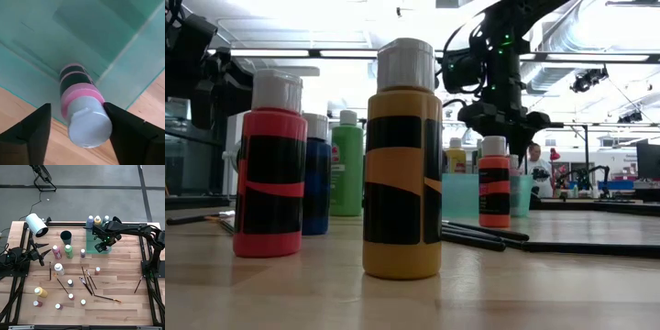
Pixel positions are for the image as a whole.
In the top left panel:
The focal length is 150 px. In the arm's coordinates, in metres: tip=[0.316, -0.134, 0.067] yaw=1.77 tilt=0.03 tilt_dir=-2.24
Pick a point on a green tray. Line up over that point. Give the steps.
Green tray: at (8, 41)
Where the gripper would land: (79, 107)
Error right in the image ~ -0.076 m
Error up in the image ~ 0.042 m
Image right, in the arm's axes = (cos(yaw), sin(yaw)) = (cos(1.77), sin(1.77)) = (-0.198, 0.980)
Image up, in the arm's axes = (-sin(yaw), cos(yaw)) = (-0.980, -0.198)
Move = error right * image right + error up * image up = -0.076 * (-0.198, 0.980) + 0.042 * (-0.980, -0.198) = (-0.026, -0.083) m
Target = tip + move = (0.316, -0.134) + (-0.026, -0.083) = (0.290, -0.217) m
Distance to move = sqrt((-0.026)**2 + (-0.083)**2) = 0.087 m
Lined up already (within 0.02 m)? 0.087 >= 0.02, so no
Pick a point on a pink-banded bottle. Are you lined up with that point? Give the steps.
Pink-banded bottle: at (81, 110)
Where the gripper would land: (79, 107)
Error right in the image ~ -0.001 m
Error up in the image ~ 0.011 m (measured in the arm's xy plane; from this camera angle, the point appears below the landing spot)
Image right, in the arm's axes = (cos(yaw), sin(yaw)) = (cos(1.77), sin(1.77)) = (-0.198, 0.980)
Image up, in the arm's axes = (-sin(yaw), cos(yaw)) = (-0.980, -0.198)
Move = error right * image right + error up * image up = -0.001 * (-0.198, 0.980) + 0.011 * (-0.980, -0.198) = (-0.011, -0.003) m
Target = tip + move = (0.316, -0.134) + (-0.011, -0.003) = (0.305, -0.137) m
Distance to move = sqrt((-0.011)**2 + (-0.003)**2) = 0.011 m
Lined up (within 0.02 m)? 0.011 < 0.02, so yes
